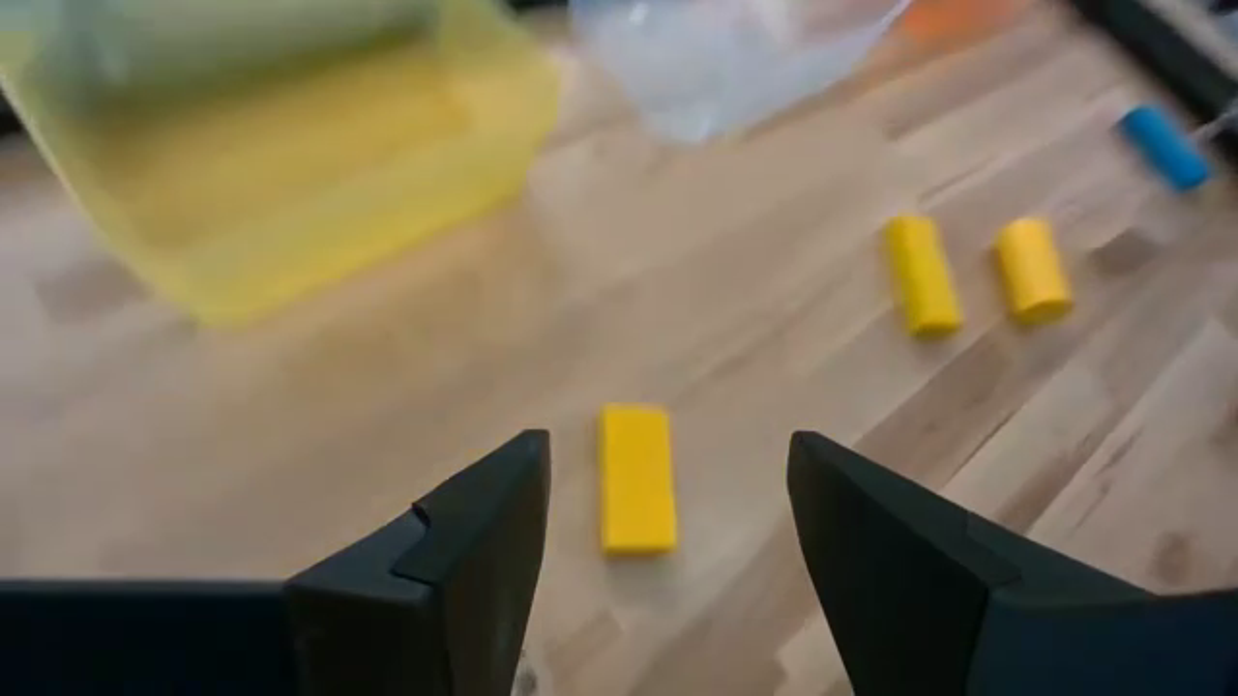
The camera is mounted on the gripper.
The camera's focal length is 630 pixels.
Q1. From this photo, how wide is the yellow block (inches)?
A1. 1.2in.

Q2. Please estimate the real-world length of the yellow block, taking its longest visible dimension. Use inches.
A2. 2.5in.

Q3. Estimate the distance between the camera and the yellow block. Use inches.
A3. 10.4in.

